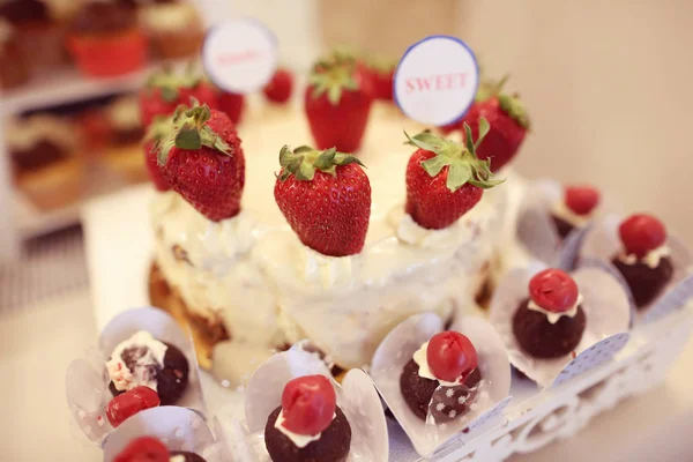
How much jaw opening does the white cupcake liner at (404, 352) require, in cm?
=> approximately 6.0 centimetres
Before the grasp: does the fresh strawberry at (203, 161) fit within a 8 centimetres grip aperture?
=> yep
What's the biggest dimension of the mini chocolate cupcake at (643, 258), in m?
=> approximately 0.043 metres
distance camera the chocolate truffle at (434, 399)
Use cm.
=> approximately 38.3 centimetres
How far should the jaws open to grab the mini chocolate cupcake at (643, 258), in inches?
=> approximately 1.1 inches
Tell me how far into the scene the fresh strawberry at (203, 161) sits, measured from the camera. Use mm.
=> approximately 381 millimetres
